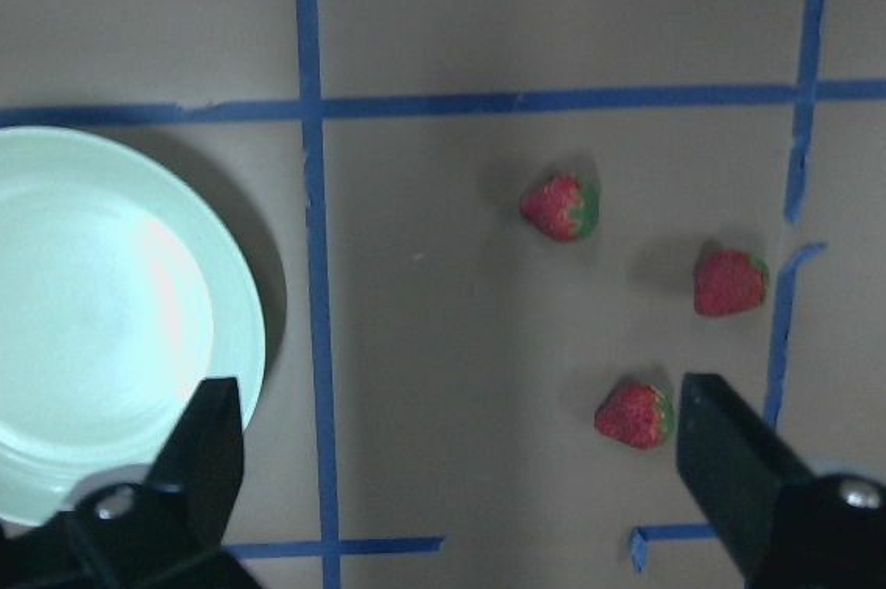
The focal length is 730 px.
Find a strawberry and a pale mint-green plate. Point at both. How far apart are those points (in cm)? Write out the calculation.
Strawberry: pixel (634, 416), depth ≈ 36.4 cm
Pale mint-green plate: pixel (72, 290), depth ≈ 36.2 cm
Gap in the image plane ≈ 28.7 cm
Depth gap = 36.4 − 36.2 = 0.2 cm
Total distance = √(gap in the image plane² + depth gap²) = √(28.7² + 0.2²) = 28.7 cm
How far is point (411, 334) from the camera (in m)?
0.377
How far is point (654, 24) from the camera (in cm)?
34.5
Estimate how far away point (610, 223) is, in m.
0.367
